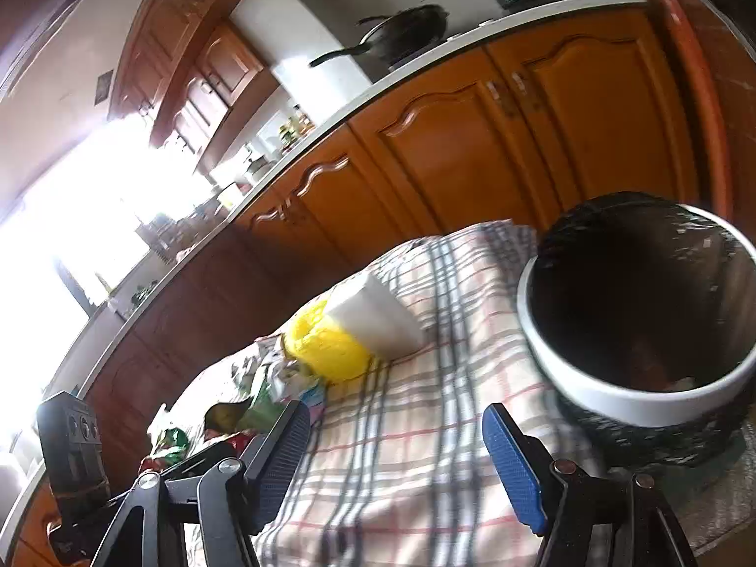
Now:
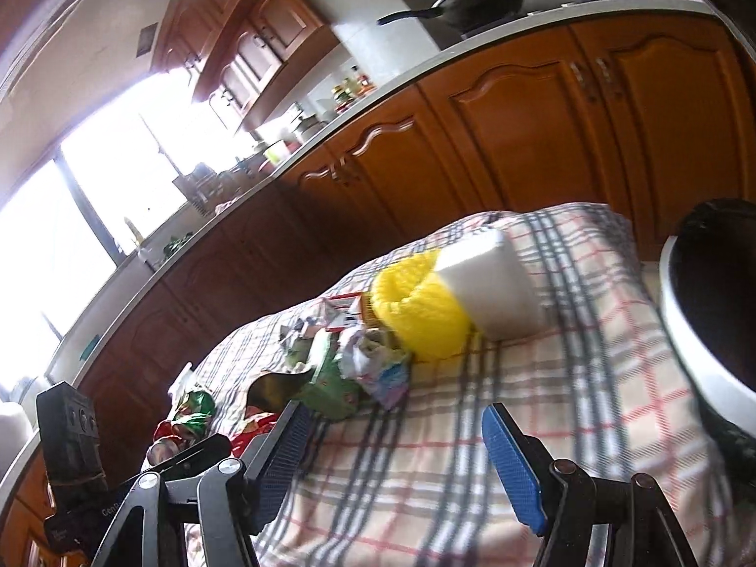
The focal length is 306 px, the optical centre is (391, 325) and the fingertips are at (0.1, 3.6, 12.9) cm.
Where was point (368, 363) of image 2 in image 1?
[286, 388]
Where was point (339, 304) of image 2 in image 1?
[268, 343]
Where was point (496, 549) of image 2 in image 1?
[374, 522]
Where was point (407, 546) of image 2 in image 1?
[317, 524]
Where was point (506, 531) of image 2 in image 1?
[381, 507]
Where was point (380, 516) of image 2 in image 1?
[302, 504]
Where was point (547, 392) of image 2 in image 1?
[422, 398]
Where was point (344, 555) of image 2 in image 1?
[278, 536]
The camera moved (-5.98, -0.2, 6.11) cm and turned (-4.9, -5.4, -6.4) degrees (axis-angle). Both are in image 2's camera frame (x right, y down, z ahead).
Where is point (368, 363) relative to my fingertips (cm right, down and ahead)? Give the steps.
Same point in image 1: (286, 388)
Lens distortion: too large to triangulate
Depth ~ 22.3 cm
Right of the camera = (x - centre x) * depth / focal length = (368 - 391) * 22.3 / 306 = -1.7 cm
Down from the camera = (y - centre y) * depth / focal length = (363 - 325) * 22.3 / 306 = 2.8 cm
Offset = (right, down, depth) - fingertips = (-1.7, 2.8, 22.3) - (0.1, 3.6, 12.9) = (-1.8, -0.8, 9.4) cm
Would closing now pinch that exact spot? no
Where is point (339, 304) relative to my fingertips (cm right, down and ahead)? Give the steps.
Same point in image 1: (268, 343)
Lens distortion: too large to triangulate
Depth ~ 26.3 cm
Right of the camera = (x - centre x) * depth / focal length = (339 - 391) * 26.3 / 306 = -4.5 cm
Down from the camera = (y - centre y) * depth / focal length = (304 - 325) * 26.3 / 306 = -1.8 cm
Offset = (right, down, depth) - fingertips = (-4.5, -1.8, 26.3) - (0.1, 3.6, 12.9) = (-4.6, -5.4, 13.4) cm
Would closing now pinch that exact spot? no
